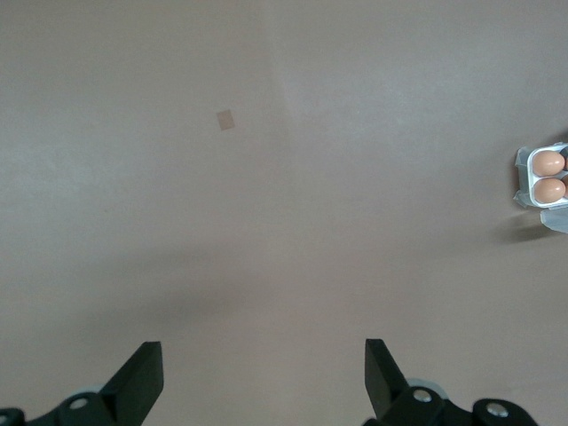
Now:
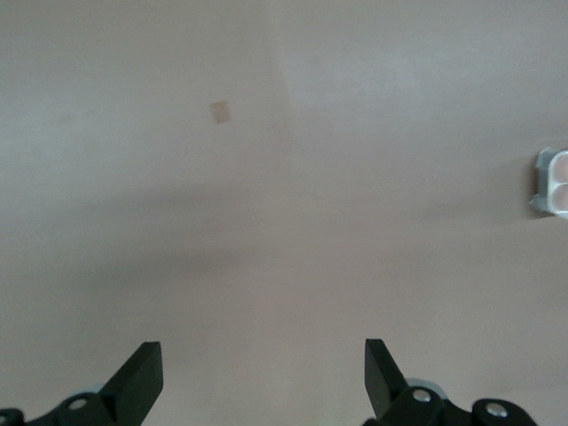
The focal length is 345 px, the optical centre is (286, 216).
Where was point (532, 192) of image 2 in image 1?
[515, 188]
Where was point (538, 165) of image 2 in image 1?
[517, 163]
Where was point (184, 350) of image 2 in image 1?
[188, 350]
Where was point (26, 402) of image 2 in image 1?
[29, 408]
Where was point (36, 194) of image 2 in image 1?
[53, 197]
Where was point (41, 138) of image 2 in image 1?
[61, 145]
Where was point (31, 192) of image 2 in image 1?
[49, 195]
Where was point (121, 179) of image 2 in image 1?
[132, 182]
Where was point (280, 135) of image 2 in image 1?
[280, 139]
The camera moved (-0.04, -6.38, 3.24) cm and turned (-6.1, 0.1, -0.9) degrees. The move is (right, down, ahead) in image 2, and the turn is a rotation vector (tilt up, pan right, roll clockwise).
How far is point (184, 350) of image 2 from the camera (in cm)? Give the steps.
In image 1: (188, 350)
Lens distortion: small
Corrected for the turn = (188, 350) rotated by (6.1, -0.1, 0.9) degrees = (189, 308)
Shift in y = 308 - 350 = -42 px
Pixels from centre = 308 - 216 = 92 px
Depth = (focal length * move down - pixels from centre * move ahead) / shift = (345 * (-6.38) - 92 * 3.24) / (-42) = (-2201.1 - 298.08) / (-42) = -2499.18 / (-42) = 59.5 cm
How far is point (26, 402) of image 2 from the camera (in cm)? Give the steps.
In image 1: (29, 408)
Lens distortion: small
Corrected for the turn = (29, 408) rotated by (6.1, -0.1, 0.9) degrees = (38, 359)
Shift in y = 359 - 402 = -43 px
Pixels from centre = 359 - 216 = 143 px
Depth = (focal length * move down - pixels from centre * move ahead) / shift = (345 * (-6.38) - 143 * 3.24) / (-43) = (-2201.1 - 463.32) / (-43) = -2664.42 / (-43) = 62.0 cm
